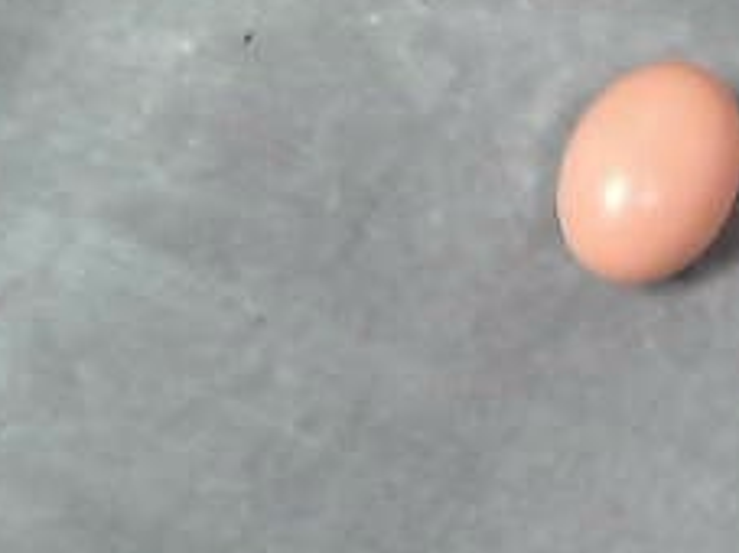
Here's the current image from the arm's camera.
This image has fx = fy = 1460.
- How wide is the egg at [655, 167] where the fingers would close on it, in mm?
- About 44 millimeters.
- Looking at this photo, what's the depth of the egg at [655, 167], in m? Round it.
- About 0.34 meters.
